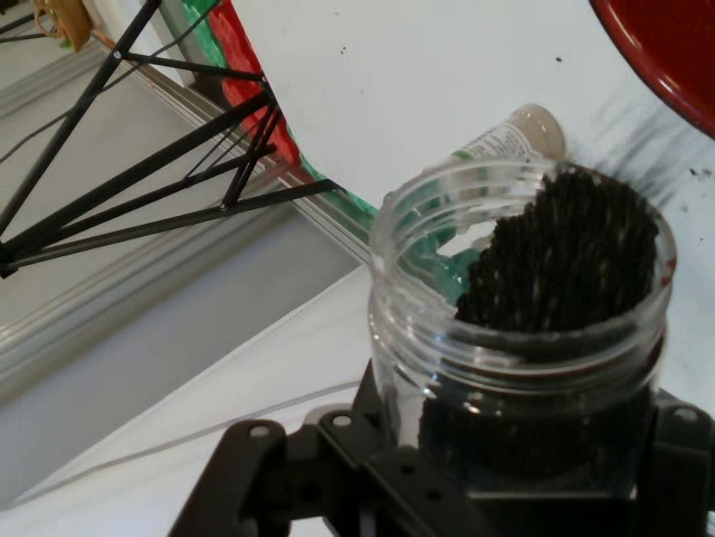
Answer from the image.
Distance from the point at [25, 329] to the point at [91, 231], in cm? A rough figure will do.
20cm
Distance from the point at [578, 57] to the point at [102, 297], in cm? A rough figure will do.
96cm
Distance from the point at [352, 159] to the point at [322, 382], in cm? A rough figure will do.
31cm
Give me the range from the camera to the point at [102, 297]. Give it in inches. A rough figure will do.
44in
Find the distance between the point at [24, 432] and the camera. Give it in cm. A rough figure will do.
101cm
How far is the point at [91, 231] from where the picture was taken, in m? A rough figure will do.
1.17m
